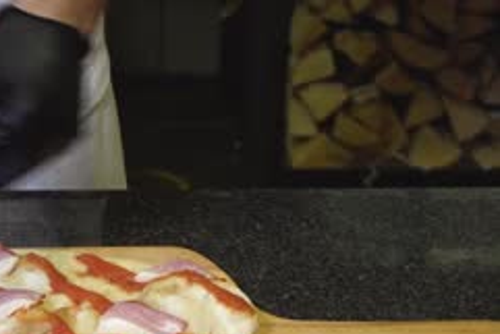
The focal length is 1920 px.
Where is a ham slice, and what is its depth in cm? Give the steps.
Pixel: (140, 324)
Edges: (100, 320), (185, 328)
Span in the image = √((185 − 100)² + (328 − 320)²) = 85 px
Physical span ≈ 6.2 cm
Distance = focal length × physical span ÷ span in the image = 1920 × 6.2 ÷ 85 = 140.0 cm
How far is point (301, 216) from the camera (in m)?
1.636
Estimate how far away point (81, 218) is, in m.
1.613
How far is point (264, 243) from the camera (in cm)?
158.3
